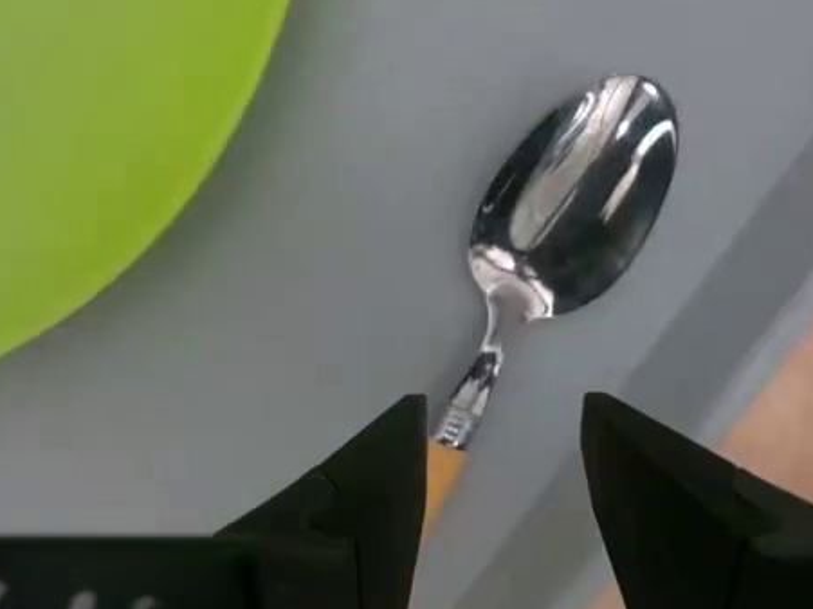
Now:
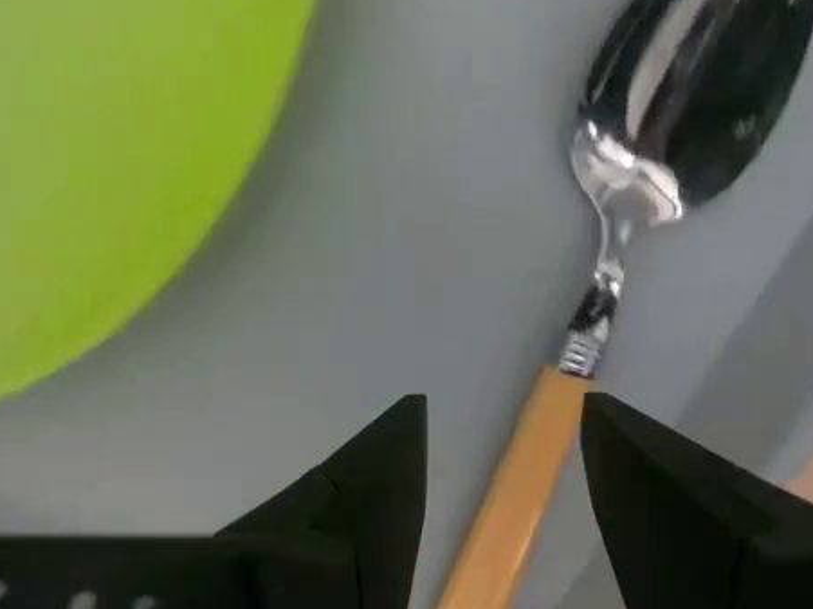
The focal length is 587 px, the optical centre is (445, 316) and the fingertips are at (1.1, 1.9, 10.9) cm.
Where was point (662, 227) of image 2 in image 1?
[538, 323]
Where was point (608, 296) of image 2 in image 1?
[489, 374]
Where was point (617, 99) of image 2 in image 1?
[508, 214]
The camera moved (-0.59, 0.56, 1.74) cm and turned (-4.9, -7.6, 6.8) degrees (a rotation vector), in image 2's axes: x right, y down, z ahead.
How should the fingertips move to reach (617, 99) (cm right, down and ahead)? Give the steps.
Match in image 1: (508, 214)
Lens distortion: small
Without the rotation = (508, 214) rotated by (4.9, 7.6, -6.8) degrees = (574, 147)
Shift in y = 147 − 99 = 48 px
Pixels from centre = 147 − 316 = -169 px
Depth = (focal length × move down − pixels from centre × move ahead) / shift = (587 × 0.56 − (-169) × 1.74) / 48 = (328.72 − (-294.06)) / 48 = 622.78 / 48 = 13.0 cm
Right of the camera = (x − centre x) × depth / focal length = (617 − 445) × 13.0 / 587 = 3.8 cm
Down from the camera = (y − centre y) × depth / focal length = (99 − 316) × 13.0 / 587 = -4.8 cm
From the fingertips = (right, down, depth) − fingertips = (3.8, -4.8, 13.0) − (1.1, 1.9, 10.9) = (2.7, -6.7, 2.1) cm
Between the fingers? no
